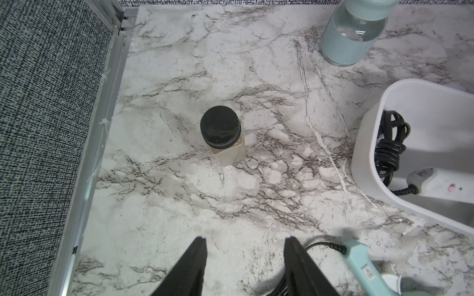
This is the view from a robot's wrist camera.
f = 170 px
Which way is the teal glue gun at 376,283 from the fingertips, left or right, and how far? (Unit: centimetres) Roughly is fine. Roughly 17 cm to the right for the teal glue gun at 376,283.
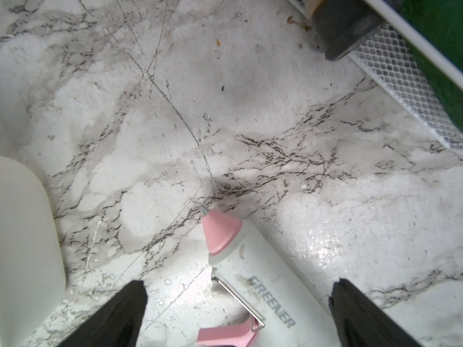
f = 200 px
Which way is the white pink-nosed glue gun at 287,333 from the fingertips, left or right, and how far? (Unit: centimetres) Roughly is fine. Roughly 3 cm to the right for the white pink-nosed glue gun at 287,333.
